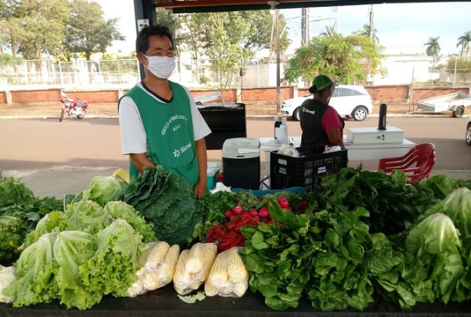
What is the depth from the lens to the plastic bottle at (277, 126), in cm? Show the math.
Opposite edges: (276, 115), (276, 138)
Real span across the line of sight ≈ 35.0 cm
Span in pixels = 138 - 115 = 23 px
Focal length ≈ 350 px
Distance from the camera = focal length × real span / span in pixels = 350 × 35.0 / 23 = 532.6 cm
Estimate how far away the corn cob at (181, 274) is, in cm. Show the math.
Opposite edges: (181, 251), (184, 295)
Real span across the line of sight ≈ 22.2 cm
Span in pixels = √((184 - 181)² + (295 - 251)²) = 44 px
Distance from the camera = focal length × real span / span in pixels = 350 × 22.2 / 44 = 176.6 cm
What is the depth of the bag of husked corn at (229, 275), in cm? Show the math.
Opposite edges: (233, 247), (233, 297)
Real span across the line of sight ≈ 25.2 cm
Span in pixels = 297 - 247 = 50 px
Distance from the camera = focal length × real span / span in pixels = 350 × 25.2 / 50 = 176.4 cm
